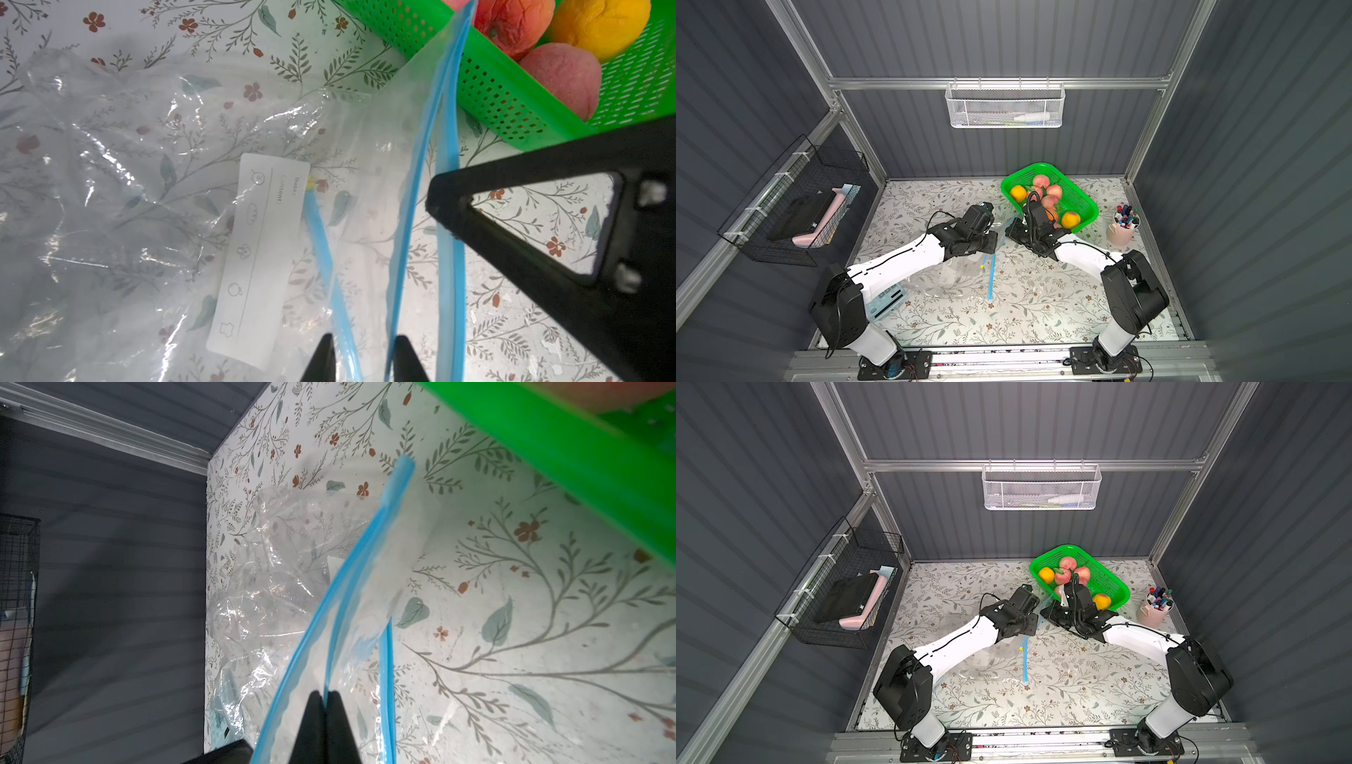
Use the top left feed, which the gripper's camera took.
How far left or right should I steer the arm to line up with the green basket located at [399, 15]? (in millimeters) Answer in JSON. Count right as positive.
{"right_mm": 26}
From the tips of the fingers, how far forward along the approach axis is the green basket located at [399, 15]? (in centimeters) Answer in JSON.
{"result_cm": 18.8}
